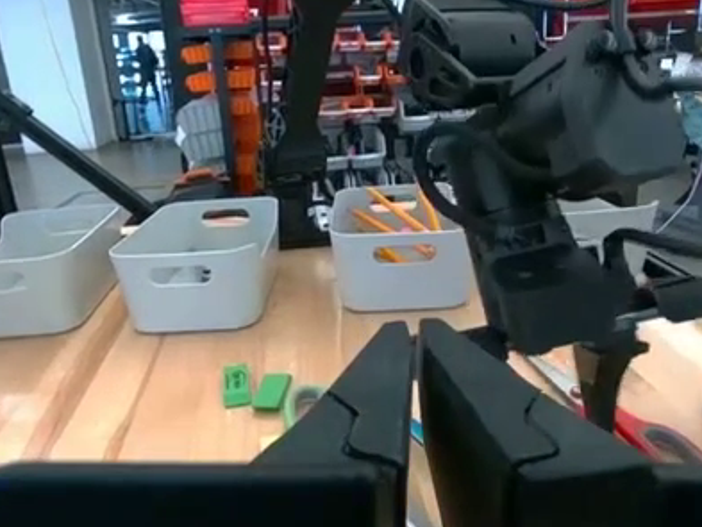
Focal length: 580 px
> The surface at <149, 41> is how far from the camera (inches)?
195.8in.
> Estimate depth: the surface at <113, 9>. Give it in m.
4.894m.
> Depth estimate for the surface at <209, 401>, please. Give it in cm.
43.4cm.
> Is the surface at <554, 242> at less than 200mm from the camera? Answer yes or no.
No.
